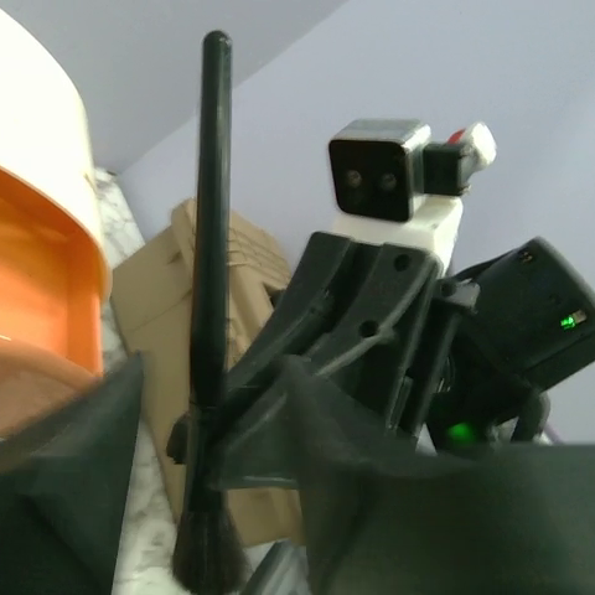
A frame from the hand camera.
Prompt: How far from the tips of my gripper is the brush handle at (x=211, y=272) (centimetres)?
Response: About 3.0 cm.

